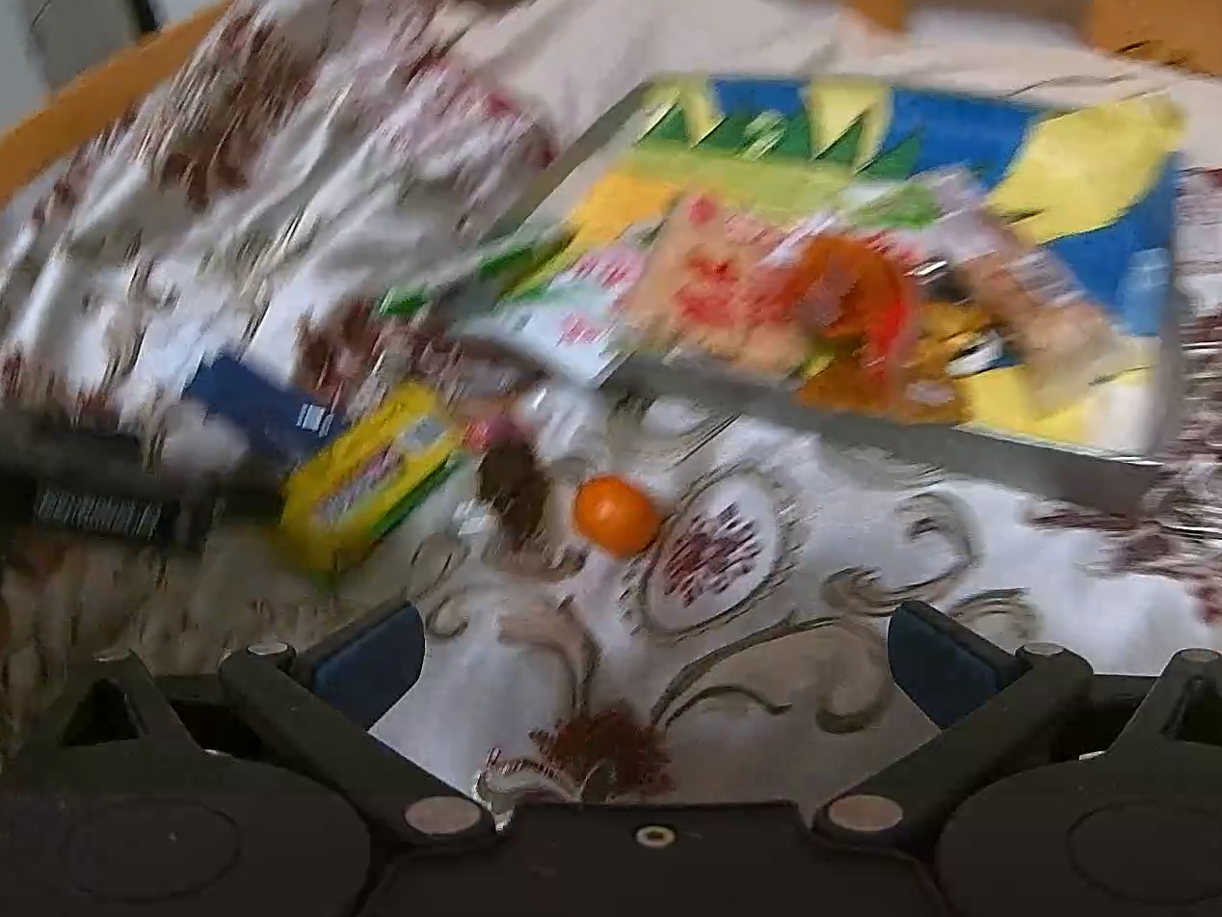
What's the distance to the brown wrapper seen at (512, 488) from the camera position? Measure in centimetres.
30.4 cm
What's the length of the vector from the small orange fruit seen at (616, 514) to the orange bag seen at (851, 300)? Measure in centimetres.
11.7 cm
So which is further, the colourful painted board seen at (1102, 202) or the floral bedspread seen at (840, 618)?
the colourful painted board
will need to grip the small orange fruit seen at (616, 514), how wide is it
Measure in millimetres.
36 mm
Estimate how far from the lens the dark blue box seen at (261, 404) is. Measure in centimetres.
33.0 cm
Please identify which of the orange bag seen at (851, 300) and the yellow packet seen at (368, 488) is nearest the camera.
the orange bag
